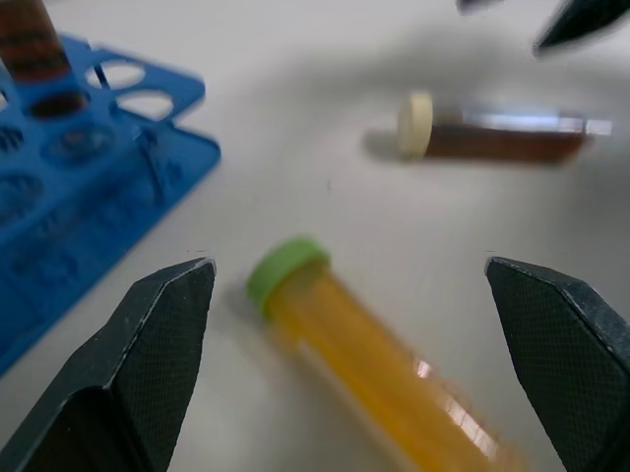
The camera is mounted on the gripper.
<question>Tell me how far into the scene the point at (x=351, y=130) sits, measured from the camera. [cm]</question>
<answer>24.2 cm.</answer>
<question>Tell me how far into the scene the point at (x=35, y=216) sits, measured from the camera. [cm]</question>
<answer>13.9 cm.</answer>
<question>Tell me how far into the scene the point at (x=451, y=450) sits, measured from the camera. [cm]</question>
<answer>11.3 cm.</answer>
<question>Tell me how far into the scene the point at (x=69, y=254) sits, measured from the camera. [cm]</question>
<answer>16.4 cm.</answer>
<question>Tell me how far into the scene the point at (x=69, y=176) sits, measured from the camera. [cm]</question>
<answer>15.3 cm.</answer>
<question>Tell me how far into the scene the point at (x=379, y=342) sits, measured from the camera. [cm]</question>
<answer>13.7 cm.</answer>
